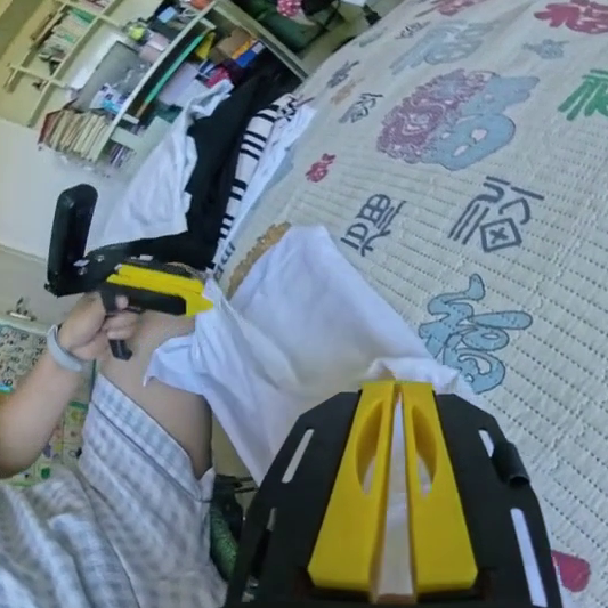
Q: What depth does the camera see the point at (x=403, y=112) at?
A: The distance from the camera to the point at (x=403, y=112) is 0.329 metres.
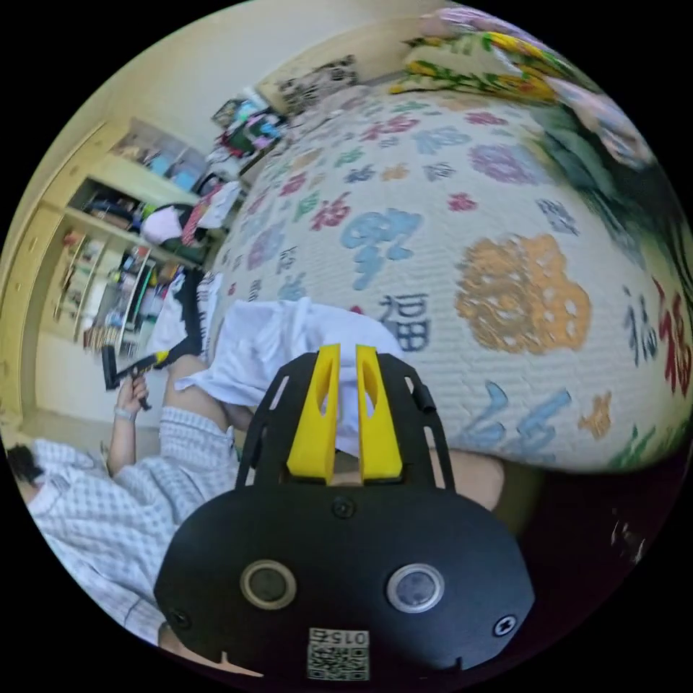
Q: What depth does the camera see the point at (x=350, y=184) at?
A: The distance from the camera to the point at (x=350, y=184) is 0.380 metres.
